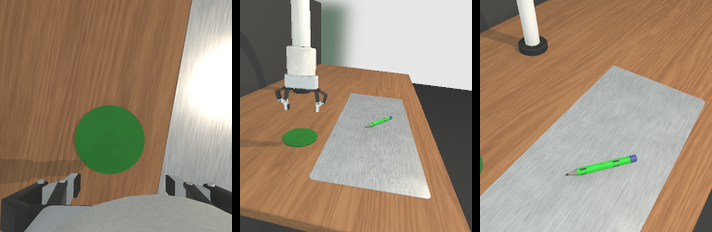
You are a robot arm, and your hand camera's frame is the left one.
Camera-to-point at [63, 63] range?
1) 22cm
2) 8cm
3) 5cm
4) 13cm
1
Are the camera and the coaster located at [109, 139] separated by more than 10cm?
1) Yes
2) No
1
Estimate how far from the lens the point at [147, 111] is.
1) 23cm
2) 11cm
1
